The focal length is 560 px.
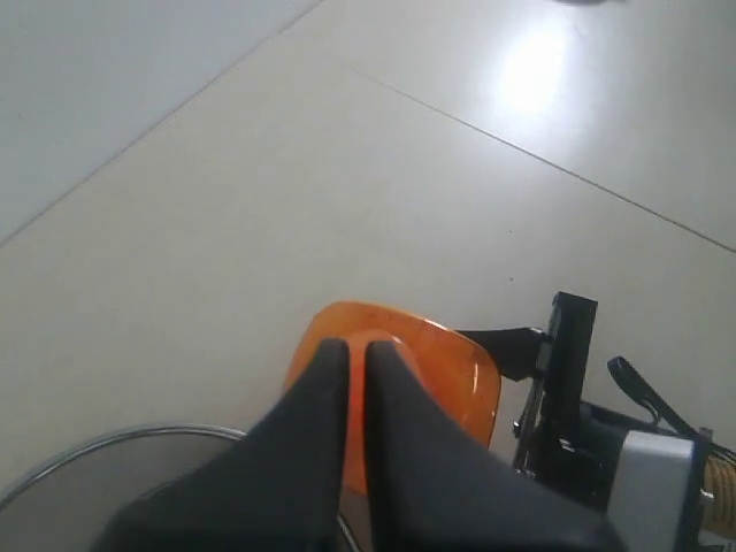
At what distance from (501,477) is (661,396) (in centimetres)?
50.6

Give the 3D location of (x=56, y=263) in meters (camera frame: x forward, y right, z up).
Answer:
(0.458, -0.247, -0.011)

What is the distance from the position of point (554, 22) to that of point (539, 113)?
10.08 inches

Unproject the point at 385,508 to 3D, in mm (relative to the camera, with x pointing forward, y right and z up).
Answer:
(74, 3, -33)

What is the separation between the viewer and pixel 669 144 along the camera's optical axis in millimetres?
753

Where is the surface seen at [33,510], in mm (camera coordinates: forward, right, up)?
(288, -167, -131)

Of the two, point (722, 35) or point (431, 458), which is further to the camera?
point (722, 35)

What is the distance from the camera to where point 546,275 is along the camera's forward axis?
562 mm

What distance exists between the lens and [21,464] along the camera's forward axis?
1.196 feet

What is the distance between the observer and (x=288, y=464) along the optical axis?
6.9 centimetres

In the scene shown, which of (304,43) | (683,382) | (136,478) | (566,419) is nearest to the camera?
(566,419)

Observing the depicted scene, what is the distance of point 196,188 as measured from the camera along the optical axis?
0.538 metres

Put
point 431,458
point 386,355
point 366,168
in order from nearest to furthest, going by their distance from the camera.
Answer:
point 431,458
point 386,355
point 366,168

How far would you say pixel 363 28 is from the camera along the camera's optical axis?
0.774 m

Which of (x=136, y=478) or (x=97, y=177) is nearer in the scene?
(x=136, y=478)

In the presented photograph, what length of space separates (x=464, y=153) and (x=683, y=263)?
26.3 cm

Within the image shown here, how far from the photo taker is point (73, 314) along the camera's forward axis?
1.424ft

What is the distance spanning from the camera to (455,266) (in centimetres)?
54.5

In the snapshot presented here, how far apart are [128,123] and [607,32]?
0.755 m

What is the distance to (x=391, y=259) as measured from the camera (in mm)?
533

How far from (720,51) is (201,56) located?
0.859 meters

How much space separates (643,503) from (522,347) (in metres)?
0.095

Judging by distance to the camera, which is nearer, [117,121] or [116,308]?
[116,308]
